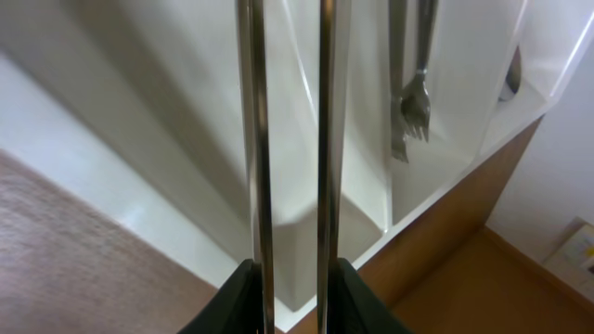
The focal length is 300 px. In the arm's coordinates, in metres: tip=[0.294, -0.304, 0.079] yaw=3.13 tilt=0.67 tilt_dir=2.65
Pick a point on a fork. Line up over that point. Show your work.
Fork: at (415, 103)
Where the gripper would land: (195, 137)
Offset right in the image ≈ 0.160 m
Offset up in the image ≈ -0.027 m, after correcting for the viewing angle (in raw pixels, the point is above the landing spot)
Image right, in the arm's axes = (cos(yaw), sin(yaw)) = (cos(3.13), sin(3.13)) = (-1.000, 0.012)
Image up, in the arm's axes = (-sin(yaw), cos(yaw)) = (-0.012, -1.000)
Move = offset right × image right + offset up × image up = 0.160 × (-1.000, 0.012) + (-0.027) × (-0.012, -1.000) = (-0.160, 0.029) m
New position = tip + move = (0.294, -0.304) + (-0.160, 0.029) = (0.134, -0.275) m
Length of the move = √((-0.160)² + 0.029²) = 0.163 m
Lined up before the move (within 0.02 m)? 0.163 ≥ 0.02, so no
